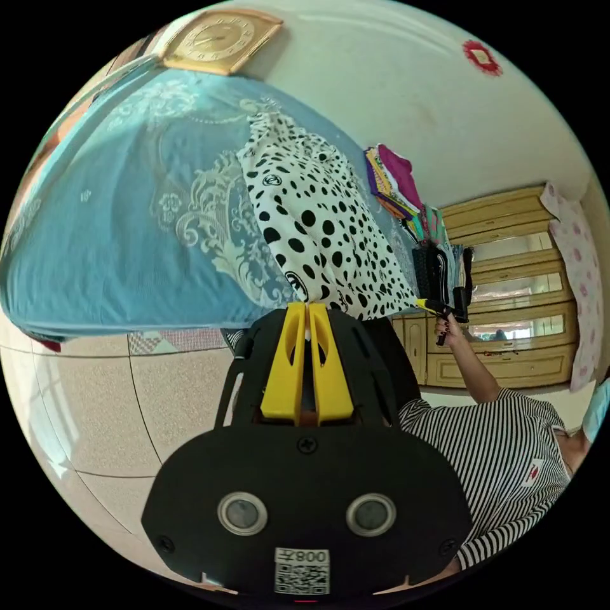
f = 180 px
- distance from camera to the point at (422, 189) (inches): 46.2
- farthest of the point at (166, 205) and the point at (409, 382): point at (409, 382)
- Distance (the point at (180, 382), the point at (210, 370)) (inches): 5.9
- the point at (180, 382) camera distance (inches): 24.7
